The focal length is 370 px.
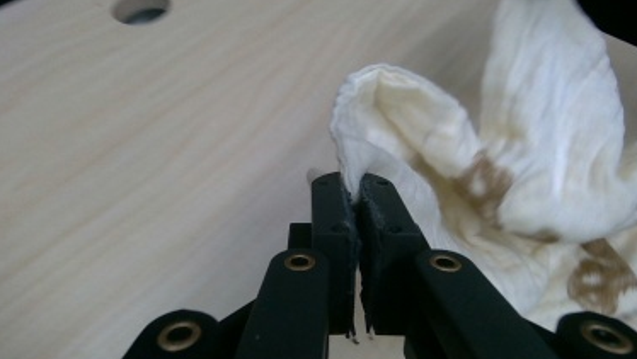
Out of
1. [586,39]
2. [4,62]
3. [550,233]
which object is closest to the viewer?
[550,233]

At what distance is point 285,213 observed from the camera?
223 millimetres

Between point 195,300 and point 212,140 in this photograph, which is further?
point 212,140

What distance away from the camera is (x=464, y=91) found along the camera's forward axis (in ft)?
0.926

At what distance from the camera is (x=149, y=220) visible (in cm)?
21.8

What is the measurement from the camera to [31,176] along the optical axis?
0.757 ft

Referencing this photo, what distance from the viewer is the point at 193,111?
0.262 meters

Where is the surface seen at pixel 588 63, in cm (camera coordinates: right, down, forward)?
(13.0, -5.6, 17.7)

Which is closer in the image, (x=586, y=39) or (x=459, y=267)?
(x=459, y=267)

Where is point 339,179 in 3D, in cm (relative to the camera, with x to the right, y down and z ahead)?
(0.6, 0.0, 11.3)

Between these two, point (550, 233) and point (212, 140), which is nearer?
point (550, 233)

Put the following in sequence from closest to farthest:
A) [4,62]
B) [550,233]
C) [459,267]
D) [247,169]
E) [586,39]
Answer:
[459,267] → [550,233] → [586,39] → [247,169] → [4,62]

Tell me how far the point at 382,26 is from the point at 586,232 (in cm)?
23.3

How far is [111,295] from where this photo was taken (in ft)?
0.639

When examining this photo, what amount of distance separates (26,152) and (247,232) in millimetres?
160

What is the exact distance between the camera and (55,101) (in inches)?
10.35

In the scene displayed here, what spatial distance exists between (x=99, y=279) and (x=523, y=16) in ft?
0.854

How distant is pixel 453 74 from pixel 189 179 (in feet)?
0.701

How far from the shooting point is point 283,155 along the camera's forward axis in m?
0.245

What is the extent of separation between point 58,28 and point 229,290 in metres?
0.271

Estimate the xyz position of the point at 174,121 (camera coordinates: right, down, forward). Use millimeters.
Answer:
(-100, -40, 257)

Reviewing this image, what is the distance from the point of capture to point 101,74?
27.8 cm

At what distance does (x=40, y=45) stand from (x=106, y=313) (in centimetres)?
23.4
